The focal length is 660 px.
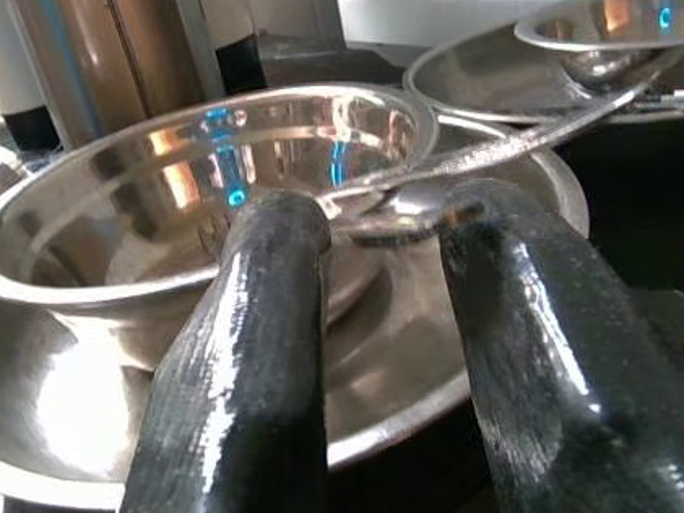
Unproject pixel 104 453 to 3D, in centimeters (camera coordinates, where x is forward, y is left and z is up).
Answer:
(16.0, 5.9, -4.9)

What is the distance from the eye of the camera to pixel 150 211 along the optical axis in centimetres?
22.3

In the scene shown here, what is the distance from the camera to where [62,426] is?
0.167 metres

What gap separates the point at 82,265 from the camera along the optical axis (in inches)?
8.20

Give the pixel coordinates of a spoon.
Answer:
[478,158]

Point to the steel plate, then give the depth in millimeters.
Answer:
(10,432), 158 millimeters

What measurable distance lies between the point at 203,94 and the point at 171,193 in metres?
0.175

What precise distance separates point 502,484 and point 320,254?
0.034m

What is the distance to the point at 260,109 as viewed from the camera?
0.228 metres

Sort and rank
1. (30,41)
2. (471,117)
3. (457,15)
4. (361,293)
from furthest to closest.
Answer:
(457,15) → (30,41) → (471,117) → (361,293)

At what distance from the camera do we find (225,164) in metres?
0.227

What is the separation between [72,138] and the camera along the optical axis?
359 millimetres

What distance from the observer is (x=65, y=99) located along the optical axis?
0.349 metres

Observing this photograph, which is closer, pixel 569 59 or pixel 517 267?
pixel 517 267

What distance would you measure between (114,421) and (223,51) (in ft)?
1.156

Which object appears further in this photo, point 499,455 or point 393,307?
point 393,307

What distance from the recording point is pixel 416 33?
0.540 m

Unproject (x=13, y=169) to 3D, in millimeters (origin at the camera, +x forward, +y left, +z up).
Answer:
(358, 189, 50)

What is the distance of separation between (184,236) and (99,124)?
176mm
